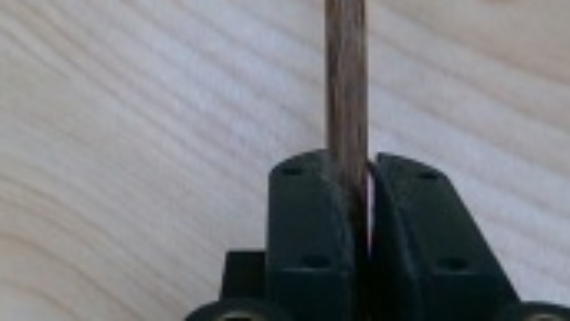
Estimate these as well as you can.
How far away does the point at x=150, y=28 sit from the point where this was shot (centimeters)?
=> Roughly 16.1 centimeters.
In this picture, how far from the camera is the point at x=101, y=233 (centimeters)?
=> Depth: 13.9 centimeters.
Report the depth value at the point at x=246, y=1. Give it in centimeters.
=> About 16.5 centimeters from the camera.
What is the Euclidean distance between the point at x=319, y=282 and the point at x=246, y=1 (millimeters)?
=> It's about 101 millimeters.
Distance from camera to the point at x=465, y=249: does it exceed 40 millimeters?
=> Yes.
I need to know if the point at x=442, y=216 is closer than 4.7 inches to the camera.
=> Yes.
